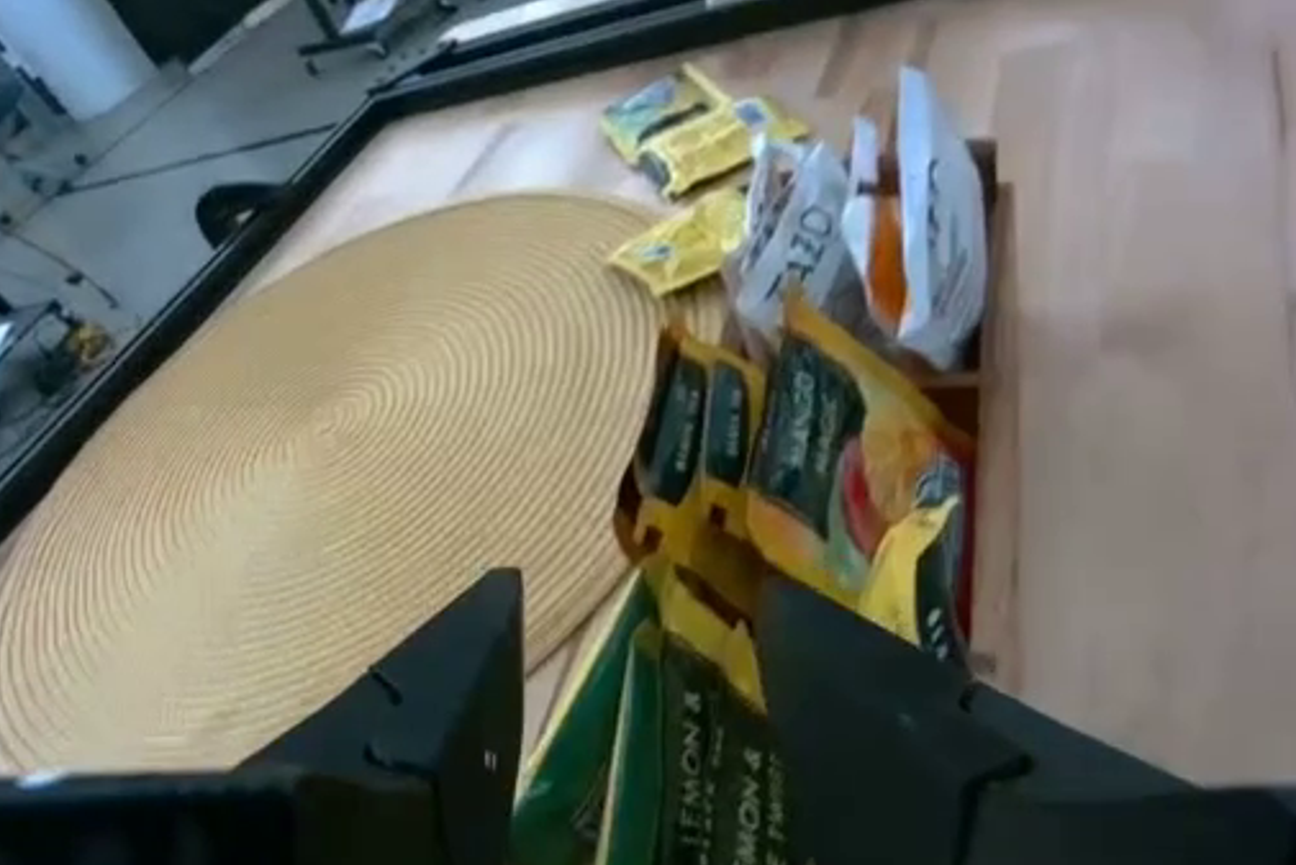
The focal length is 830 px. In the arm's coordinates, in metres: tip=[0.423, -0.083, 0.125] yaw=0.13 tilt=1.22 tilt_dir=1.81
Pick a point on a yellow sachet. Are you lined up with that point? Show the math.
Yellow sachet: pixel (699, 763)
Spot straight below the gripper: (716, 774)
Gap right in the picture ≈ -0.003 m
Gap up in the picture ≈ 0.001 m
Picture right, in the arm's axes = (cos(yaw), sin(yaw)) = (cos(0.13), sin(0.13)) = (0.992, 0.130)
Picture up, in the arm's axes = (-sin(yaw), cos(yaw)) = (-0.130, 0.992)
Move = gap right × picture right + gap up × picture up = -0.003 × (0.992, 0.130) + 0.001 × (-0.130, 0.992) = (-0.003, 0.001) m
Goal = tip + move = (0.423, -0.083) + (-0.003, 0.001) = (0.420, -0.082) m
Length of the move = √((-0.003)² + 0.001²) = 0.003 m
Lined up (within 0.02 m)? 0.003 < 0.02, so yes
